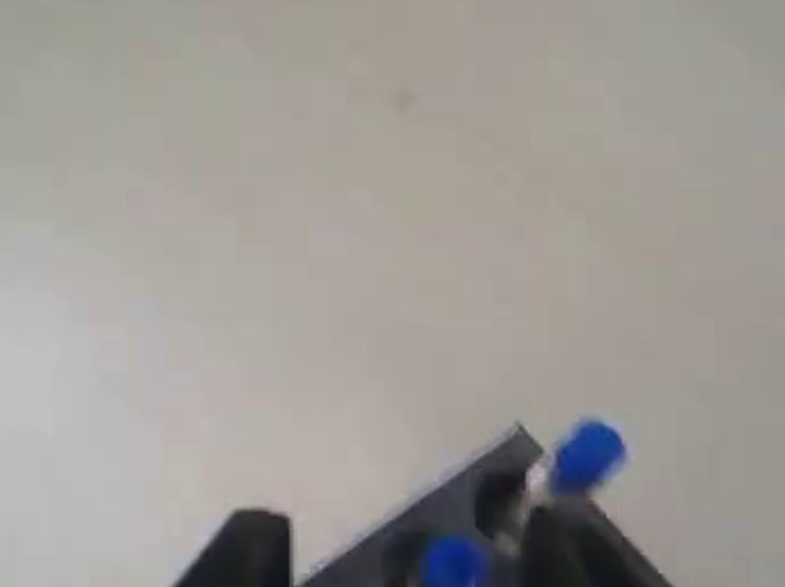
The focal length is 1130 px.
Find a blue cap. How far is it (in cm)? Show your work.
Position in the image: (586, 459)
Endpoints: (557, 491), (611, 429)
Span in the image = sqrt((611 - 557)^2 + (491 - 429)^2) = 82 px
True span ≈ 1.8 cm
Distance = focal length * true span / span in the image = 1130 * 1.8 / 82 = 24.8 cm
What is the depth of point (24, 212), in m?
0.419
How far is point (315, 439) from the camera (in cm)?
36.7
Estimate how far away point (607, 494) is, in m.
0.361
